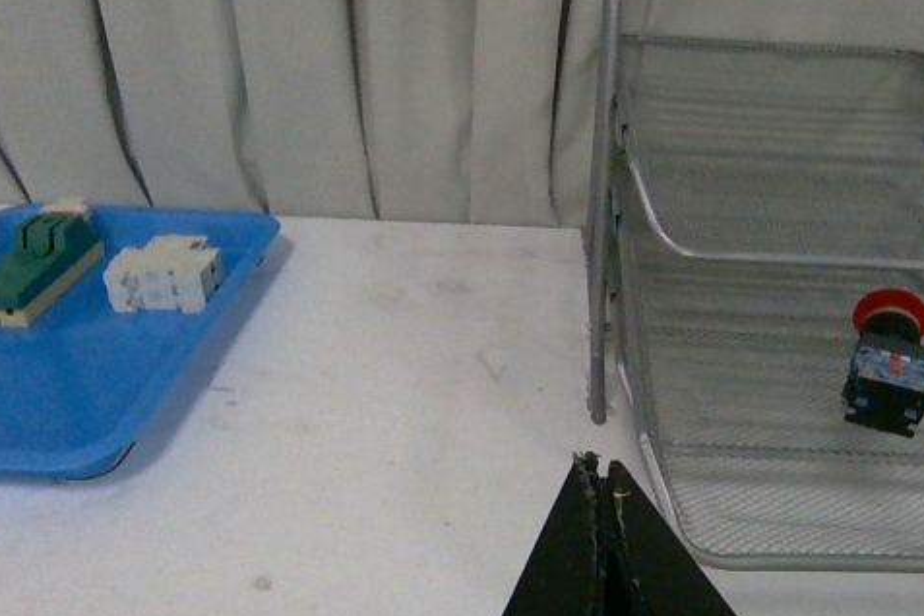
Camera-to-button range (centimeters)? ~38.7 cm.
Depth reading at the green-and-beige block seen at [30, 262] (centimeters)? ~60.0 cm.
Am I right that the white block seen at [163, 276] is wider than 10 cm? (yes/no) No.
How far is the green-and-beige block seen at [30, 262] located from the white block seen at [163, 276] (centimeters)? ~11.6 cm.
